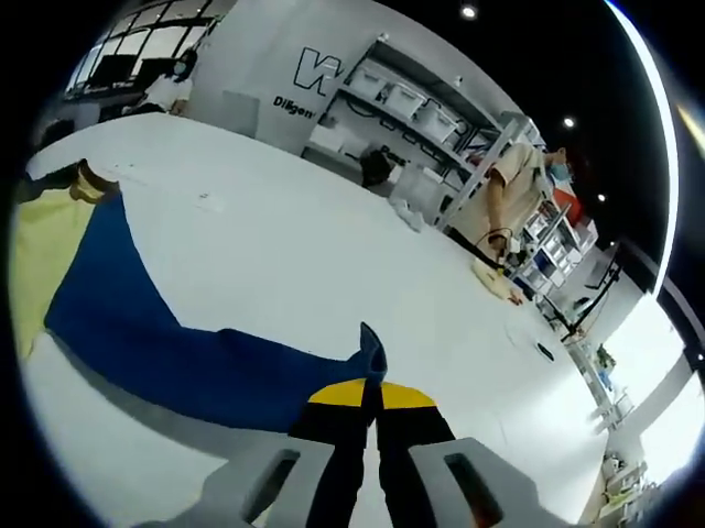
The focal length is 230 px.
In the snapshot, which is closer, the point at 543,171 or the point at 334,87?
the point at 543,171

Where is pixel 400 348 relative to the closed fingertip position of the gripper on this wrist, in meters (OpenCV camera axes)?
(0.030, 0.033, 0.146)

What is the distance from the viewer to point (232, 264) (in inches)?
8.90

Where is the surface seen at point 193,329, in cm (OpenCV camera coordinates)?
(-13.8, 4.3, 14.4)

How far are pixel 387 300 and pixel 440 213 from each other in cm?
197.6

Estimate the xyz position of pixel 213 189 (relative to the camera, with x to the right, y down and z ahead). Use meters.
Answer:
(-0.260, -0.146, 0.311)

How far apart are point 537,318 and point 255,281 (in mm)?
1264

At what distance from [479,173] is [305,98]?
6.127 feet

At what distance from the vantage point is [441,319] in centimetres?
38.6

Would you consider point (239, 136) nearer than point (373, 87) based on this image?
Yes

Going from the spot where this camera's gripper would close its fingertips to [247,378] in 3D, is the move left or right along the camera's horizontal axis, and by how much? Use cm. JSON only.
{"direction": "left", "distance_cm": 9.9}

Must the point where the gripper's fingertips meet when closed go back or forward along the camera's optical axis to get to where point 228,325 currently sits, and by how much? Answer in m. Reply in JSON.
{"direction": "forward", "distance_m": 0.045}

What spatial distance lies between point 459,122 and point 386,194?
4.628 feet

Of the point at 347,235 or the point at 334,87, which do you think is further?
the point at 334,87

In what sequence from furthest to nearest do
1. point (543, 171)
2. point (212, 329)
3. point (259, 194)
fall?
point (543, 171)
point (259, 194)
point (212, 329)

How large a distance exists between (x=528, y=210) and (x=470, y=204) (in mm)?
331

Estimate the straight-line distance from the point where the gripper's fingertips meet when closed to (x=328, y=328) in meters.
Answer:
0.122

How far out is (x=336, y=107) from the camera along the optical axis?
1877 mm

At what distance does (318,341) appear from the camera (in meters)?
0.217

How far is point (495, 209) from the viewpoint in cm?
93.0

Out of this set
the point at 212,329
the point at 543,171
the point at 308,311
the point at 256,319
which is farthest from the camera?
the point at 543,171

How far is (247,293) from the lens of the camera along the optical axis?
0.211 m

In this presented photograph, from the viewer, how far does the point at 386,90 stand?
4.742ft

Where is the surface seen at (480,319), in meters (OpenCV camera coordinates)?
(0.268, 0.103, 0.495)

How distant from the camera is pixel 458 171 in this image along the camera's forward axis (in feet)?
7.839

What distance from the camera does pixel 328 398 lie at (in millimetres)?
84

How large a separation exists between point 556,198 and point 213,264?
3560mm
